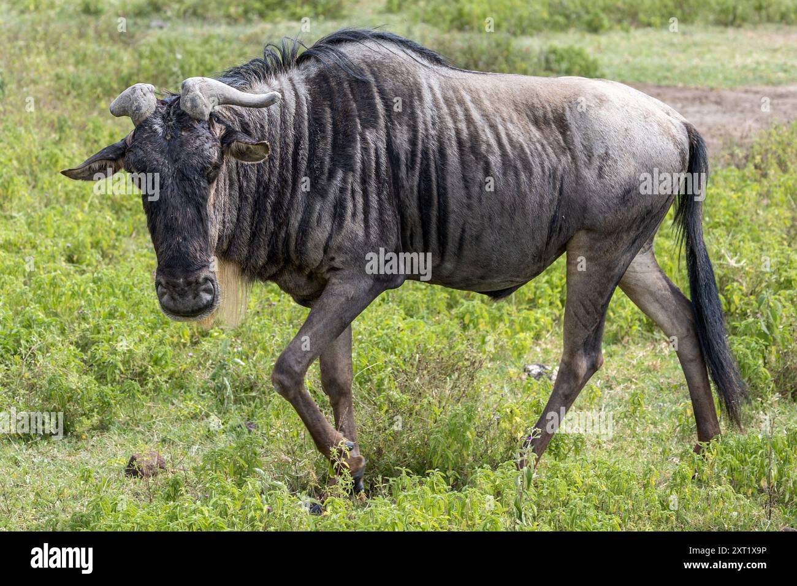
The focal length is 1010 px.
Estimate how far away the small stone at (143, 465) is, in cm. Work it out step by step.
Edge pixels: (125, 466), (165, 464)
Real span ≈ 21.4 cm
Span in the image = √((165 - 125)² + (466 - 464)²) = 40 px
Distance from the camera = focal length · real span / span in the image = 1010 · 21.4 / 40 = 540.4 cm
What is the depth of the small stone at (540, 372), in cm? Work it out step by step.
Edge pixels: (524, 371), (553, 371)
Real span ≈ 20.3 cm
Span in the image = 553 - 524 = 29 px
Distance from the camera = focal length · real span / span in the image = 1010 · 20.3 / 29 = 707.0 cm
